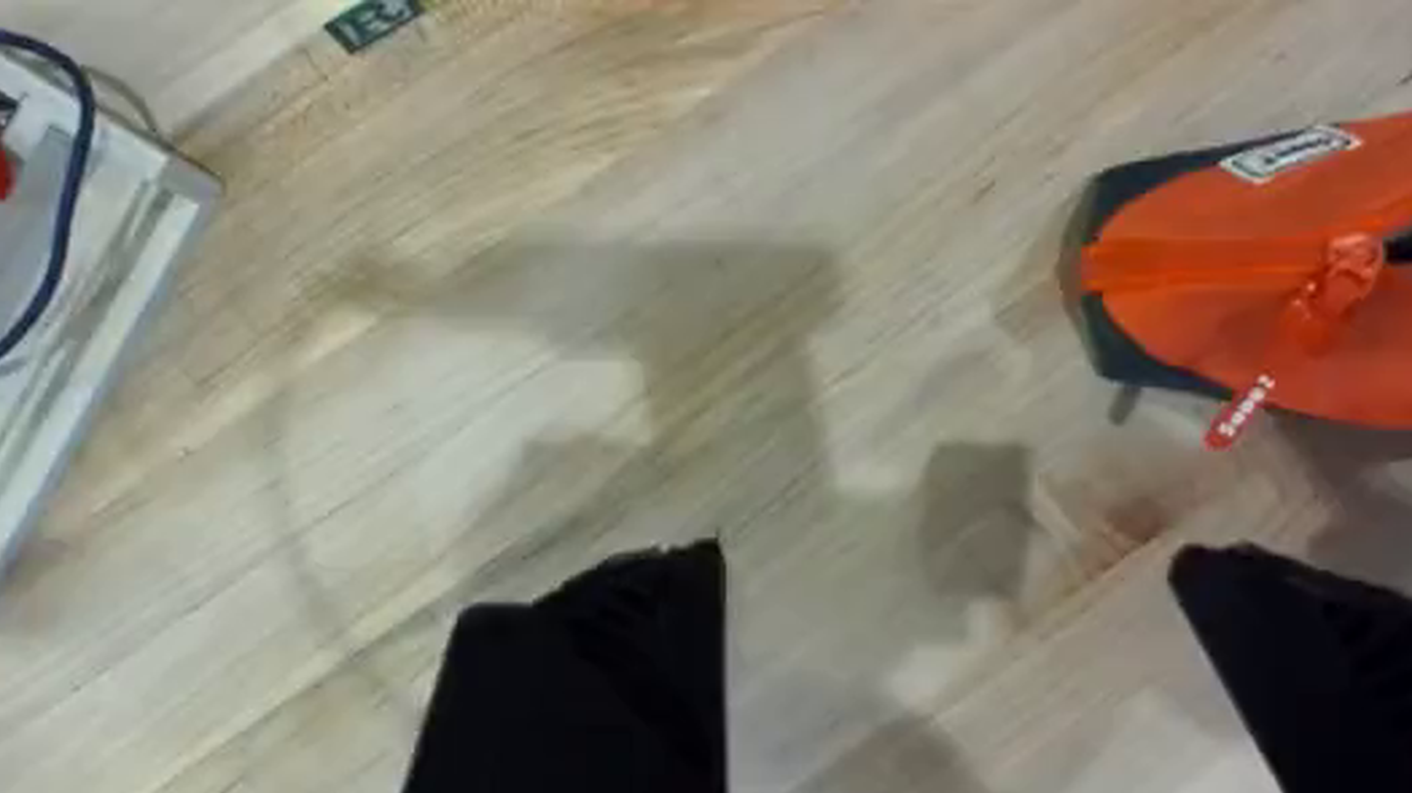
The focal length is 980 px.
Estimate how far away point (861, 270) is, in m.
0.36
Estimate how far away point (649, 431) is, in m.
0.36
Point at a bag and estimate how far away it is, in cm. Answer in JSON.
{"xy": [1278, 278], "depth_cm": 28.3}
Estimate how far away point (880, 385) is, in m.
0.36
